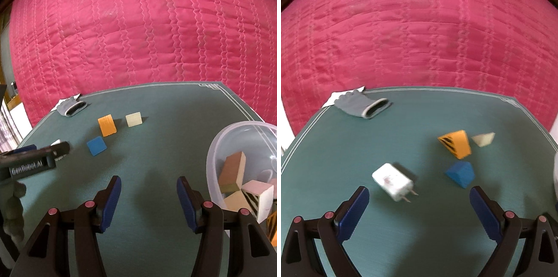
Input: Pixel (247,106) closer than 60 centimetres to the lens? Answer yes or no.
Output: Yes.
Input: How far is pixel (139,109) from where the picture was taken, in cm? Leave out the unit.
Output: 33.0
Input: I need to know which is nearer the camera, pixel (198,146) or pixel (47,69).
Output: pixel (198,146)
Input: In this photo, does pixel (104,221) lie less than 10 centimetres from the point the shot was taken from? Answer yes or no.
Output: Yes.
